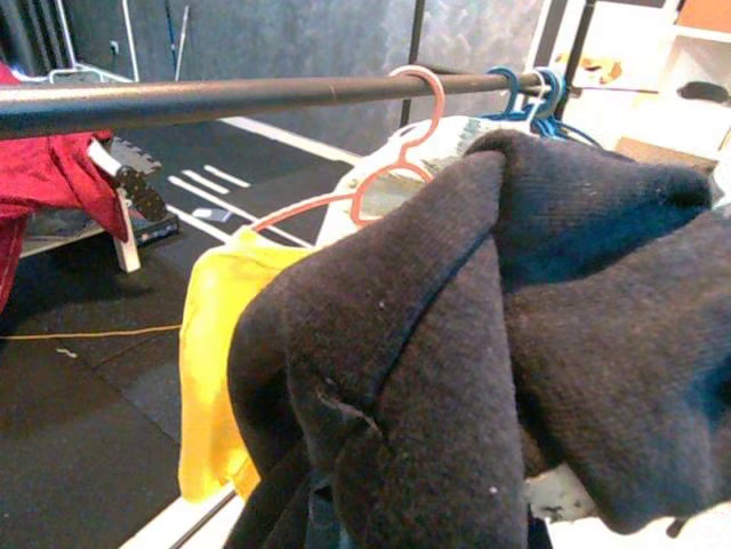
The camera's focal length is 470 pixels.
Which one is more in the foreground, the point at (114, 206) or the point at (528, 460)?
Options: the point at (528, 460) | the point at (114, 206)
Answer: the point at (528, 460)
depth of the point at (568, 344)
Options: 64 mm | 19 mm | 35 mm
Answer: 64 mm
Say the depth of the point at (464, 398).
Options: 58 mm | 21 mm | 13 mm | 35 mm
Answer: 58 mm
